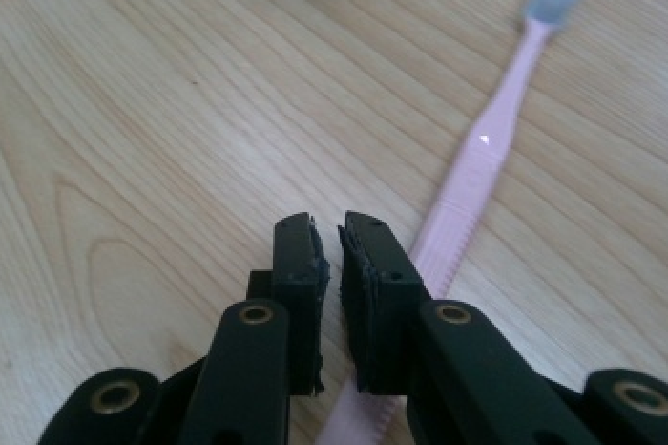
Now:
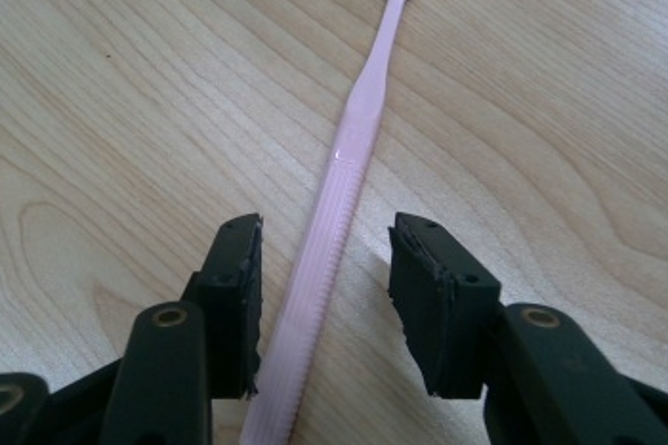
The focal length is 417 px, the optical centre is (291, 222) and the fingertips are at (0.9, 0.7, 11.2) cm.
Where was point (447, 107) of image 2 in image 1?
[590, 154]
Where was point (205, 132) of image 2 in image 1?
[303, 170]
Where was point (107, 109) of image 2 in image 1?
[191, 139]
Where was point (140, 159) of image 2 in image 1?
[227, 196]
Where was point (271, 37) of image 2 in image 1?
[377, 69]
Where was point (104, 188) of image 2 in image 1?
[185, 226]
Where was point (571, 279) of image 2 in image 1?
out of view
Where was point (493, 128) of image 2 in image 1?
[652, 181]
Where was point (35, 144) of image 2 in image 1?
[110, 173]
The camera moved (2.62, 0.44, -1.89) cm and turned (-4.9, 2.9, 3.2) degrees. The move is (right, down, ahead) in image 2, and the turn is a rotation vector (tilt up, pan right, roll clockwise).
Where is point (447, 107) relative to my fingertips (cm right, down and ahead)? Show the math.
Match in image 1: (590, 154)
Lens distortion: small
Corrected for the turn = (590, 154) rotated by (4.9, -2.9, -3.2) degrees = (559, 104)
Disparity in x = 559 - 447 = 112 px
Pixels from centre = 559 - 291 = 268 px
Depth = (focal length * move right - pixels from centre * move ahead) / disparity = (417 * 2.62 - 268 * (-1.89)) / 112 = (1092.54 - (-506.52)) / 112 = 1599.06 / 112 = 14.3 cm
Right of the camera = (x - centre x) * depth / focal length = (447 - 291) * 14.3 / 417 = 5.3 cm
Down from the camera = (y - centre y) * depth / focal length = (107 - 222) * 14.3 / 417 = -3.9 cm
From the fingertips = (right, down, depth) - fingertips = (5.3, -3.9, 14.3) - (0.9, 0.7, 11.2) = (4.4, -4.6, 3.1) cm
Between the fingers? no
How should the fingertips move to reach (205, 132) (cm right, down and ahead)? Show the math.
Match in image 1: (303, 170)
Lens distortion: small
Corrected for the turn = (303, 170) rotated by (4.9, -2.9, -3.2) degrees = (278, 133)
Disparity in x = 278 - 205 = 73 px
Pixels from centre = 278 - 291 = -13 px
Depth = (focal length * move right - pixels from centre * move ahead) / disparity = (417 * 2.62 - (-13) * (-1.89)) / 73 = (1092.54 - 24.57) / 73 = 1067.97 / 73 = 14.6 cm
Right of the camera = (x - centre x) * depth / focal length = (205 - 291) * 14.6 / 417 = -3.0 cm
Down from the camera = (y - centre y) * depth / focal length = (132 - 222) * 14.6 / 417 = -3.2 cm
From the fingertips = (right, down, depth) - fingertips = (-3.0, -3.2, 14.6) - (0.9, 0.7, 11.2) = (-3.9, -3.9, 3.4) cm
Between the fingers? no
